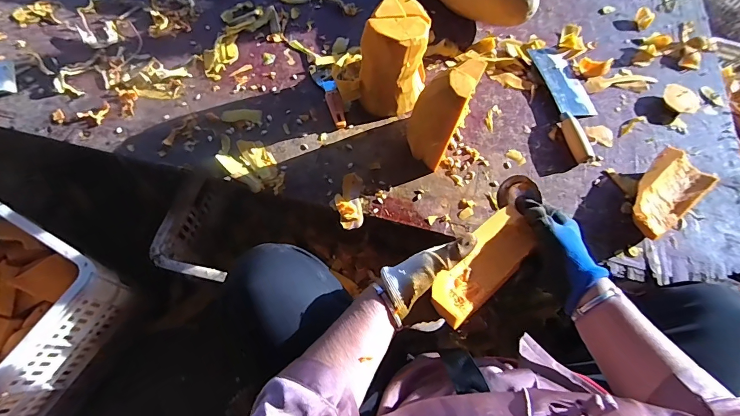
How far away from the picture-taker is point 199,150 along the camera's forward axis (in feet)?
2.089

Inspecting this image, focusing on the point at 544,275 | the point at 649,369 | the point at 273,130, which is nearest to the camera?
the point at 649,369

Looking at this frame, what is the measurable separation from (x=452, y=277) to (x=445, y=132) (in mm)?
233

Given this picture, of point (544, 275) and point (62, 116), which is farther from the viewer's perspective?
point (62, 116)

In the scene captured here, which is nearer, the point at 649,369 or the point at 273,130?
the point at 649,369

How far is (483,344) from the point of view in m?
0.789

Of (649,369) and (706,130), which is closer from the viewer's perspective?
(649,369)

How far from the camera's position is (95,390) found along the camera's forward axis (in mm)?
759

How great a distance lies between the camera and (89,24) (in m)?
0.743

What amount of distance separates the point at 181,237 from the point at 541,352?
2.069ft

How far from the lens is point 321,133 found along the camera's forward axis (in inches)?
26.34

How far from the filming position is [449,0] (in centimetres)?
80.3

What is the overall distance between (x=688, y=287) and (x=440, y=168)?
1.317 feet

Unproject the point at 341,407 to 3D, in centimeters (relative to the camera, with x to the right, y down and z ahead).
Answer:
(-2.8, 19.3, 35.5)

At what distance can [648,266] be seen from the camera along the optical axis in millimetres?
592

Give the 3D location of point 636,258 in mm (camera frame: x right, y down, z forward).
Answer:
(432, 81, 596)

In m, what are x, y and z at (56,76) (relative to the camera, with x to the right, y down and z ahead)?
(-0.575, -0.241, 0.674)

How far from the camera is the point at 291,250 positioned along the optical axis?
47.8cm

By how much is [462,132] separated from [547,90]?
0.673 ft

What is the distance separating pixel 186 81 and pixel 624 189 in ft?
2.702

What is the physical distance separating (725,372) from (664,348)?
0.754 ft

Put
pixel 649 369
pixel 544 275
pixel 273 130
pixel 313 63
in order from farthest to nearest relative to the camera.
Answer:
pixel 313 63 → pixel 273 130 → pixel 544 275 → pixel 649 369

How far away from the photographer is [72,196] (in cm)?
95.2
